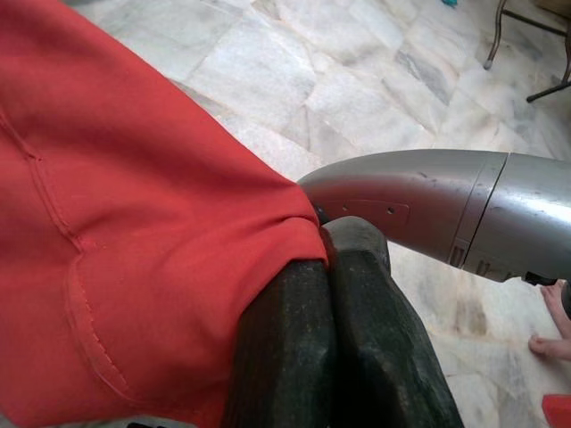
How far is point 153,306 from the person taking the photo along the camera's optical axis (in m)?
0.073

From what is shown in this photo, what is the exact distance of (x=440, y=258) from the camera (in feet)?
0.938

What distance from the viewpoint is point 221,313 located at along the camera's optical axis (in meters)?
0.064

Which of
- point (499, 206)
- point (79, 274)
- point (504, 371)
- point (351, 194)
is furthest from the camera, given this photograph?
point (504, 371)

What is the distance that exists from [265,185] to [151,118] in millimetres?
37

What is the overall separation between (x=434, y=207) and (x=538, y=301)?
0.908 meters

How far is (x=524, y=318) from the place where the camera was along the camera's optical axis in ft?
2.995

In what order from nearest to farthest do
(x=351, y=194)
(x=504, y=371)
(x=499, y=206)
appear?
(x=499, y=206), (x=351, y=194), (x=504, y=371)

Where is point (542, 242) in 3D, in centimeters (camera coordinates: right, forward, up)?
(16.1, 22.6, -1.7)

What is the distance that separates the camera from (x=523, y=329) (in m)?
0.900

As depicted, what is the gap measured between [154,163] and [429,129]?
1.099 metres

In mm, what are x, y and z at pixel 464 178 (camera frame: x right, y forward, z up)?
(125, 254, 25)

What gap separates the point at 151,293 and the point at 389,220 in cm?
24.8

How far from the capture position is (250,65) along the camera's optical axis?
3.079 ft

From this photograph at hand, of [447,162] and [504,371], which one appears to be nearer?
[447,162]

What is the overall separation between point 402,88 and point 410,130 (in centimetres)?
16.3

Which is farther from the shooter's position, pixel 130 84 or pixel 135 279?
pixel 130 84

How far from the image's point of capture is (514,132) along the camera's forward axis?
1.216 metres

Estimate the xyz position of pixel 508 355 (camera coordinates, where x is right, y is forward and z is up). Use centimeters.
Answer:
(52.9, 86.2, -33.7)

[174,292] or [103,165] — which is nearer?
[174,292]

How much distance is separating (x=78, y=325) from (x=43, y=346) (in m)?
0.012

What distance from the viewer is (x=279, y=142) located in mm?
869

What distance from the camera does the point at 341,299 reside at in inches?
2.37
